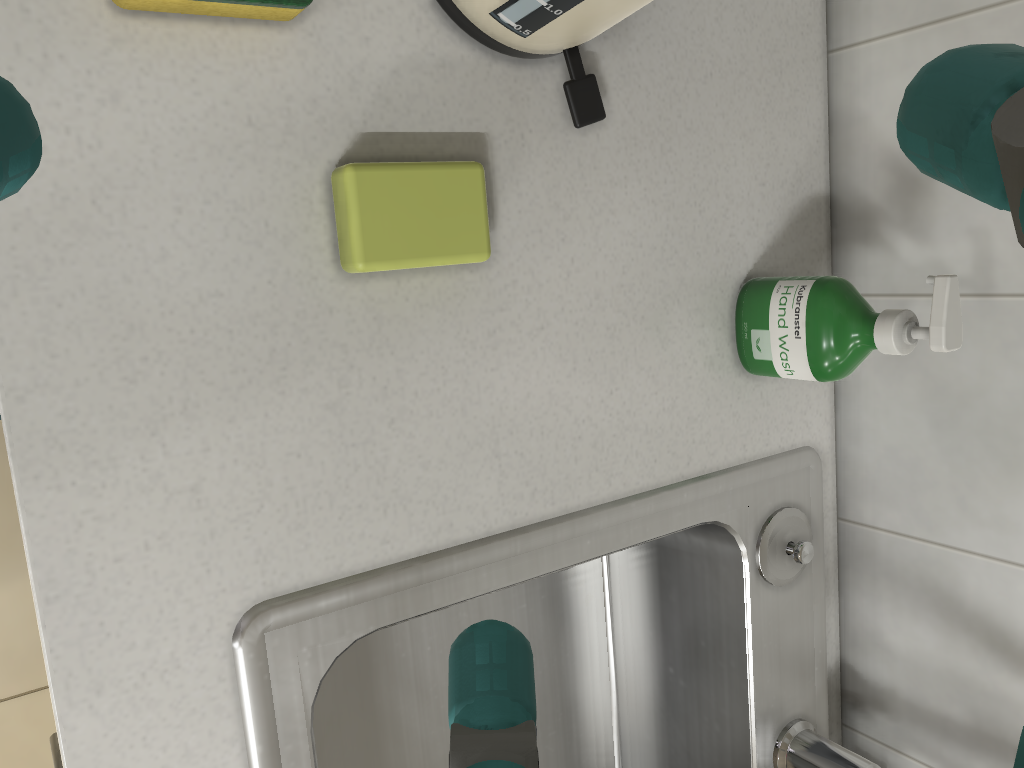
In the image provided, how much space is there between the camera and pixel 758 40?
65.5cm

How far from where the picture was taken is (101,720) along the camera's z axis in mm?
442

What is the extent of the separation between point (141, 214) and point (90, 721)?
26.3 cm

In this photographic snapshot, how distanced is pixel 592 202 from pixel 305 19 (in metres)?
0.219

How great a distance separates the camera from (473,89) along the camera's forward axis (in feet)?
1.728

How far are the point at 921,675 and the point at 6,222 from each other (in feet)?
2.413

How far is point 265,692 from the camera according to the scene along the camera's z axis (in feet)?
1.592

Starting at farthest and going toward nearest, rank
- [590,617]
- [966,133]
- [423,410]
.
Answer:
[590,617]
[423,410]
[966,133]

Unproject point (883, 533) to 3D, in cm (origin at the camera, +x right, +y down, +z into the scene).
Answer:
(31.7, 12.8, 72.2)

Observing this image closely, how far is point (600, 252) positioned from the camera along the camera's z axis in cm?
59.1

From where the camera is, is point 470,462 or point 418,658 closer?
point 470,462

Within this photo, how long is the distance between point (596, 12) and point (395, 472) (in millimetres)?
291

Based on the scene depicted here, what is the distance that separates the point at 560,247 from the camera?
57.2 centimetres

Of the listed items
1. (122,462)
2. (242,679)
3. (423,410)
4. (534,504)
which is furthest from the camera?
(534,504)

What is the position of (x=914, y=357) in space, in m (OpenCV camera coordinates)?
(0.320, -0.021, 0.674)

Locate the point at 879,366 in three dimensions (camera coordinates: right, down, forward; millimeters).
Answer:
(304, -14, 702)

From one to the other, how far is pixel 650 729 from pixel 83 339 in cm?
64.6

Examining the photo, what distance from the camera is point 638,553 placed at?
80.3 cm

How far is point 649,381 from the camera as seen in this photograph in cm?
62.6

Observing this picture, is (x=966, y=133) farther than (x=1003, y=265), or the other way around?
(x=1003, y=265)

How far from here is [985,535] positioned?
64.7 cm

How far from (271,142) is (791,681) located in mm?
612

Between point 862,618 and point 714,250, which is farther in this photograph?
point 862,618
